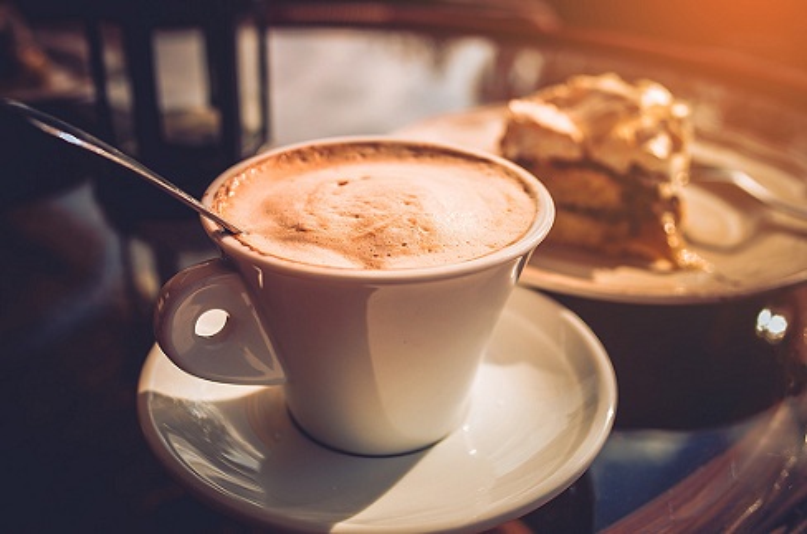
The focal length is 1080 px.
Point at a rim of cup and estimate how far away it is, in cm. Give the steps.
Pixel: (389, 275)
Endpoints: (204, 222), (554, 215)
Span in pixels = √((554 - 204)² + (222 - 215)²) = 350 px
True span ≈ 8.9 cm
Depth = focal length × true span / span in pixels = 1080 × 8.9 / 350 = 27.5 cm
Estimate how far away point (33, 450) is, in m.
0.295
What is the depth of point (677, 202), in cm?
46.5
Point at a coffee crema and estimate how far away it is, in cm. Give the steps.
Pixel: (377, 205)
Endpoints: (212, 202), (536, 209)
Span in pixels = √((536 - 212)² + (209 - 202)²) = 324 px
True span ≈ 8.8 cm
Depth = focal length × true span / span in pixels = 1080 × 8.8 / 324 = 29.3 cm
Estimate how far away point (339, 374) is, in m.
0.284
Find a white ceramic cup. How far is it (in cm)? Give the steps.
Pixel: (348, 326)
Endpoints: (156, 333), (496, 319)
Span in pixels = √((496 - 156)² + (333 - 319)²) = 340 px
True span ≈ 8.9 cm
Depth = focal length × true span / span in pixels = 1080 × 8.9 / 340 = 28.3 cm
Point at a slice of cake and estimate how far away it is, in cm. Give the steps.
Pixel: (607, 162)
Endpoints: (546, 88), (687, 262)
Span in pixels = √((687 - 546)² + (262 - 88)²) = 224 px
True span ≈ 10.0 cm
Depth = focal length × true span / span in pixels = 1080 × 10.0 / 224 = 48.2 cm
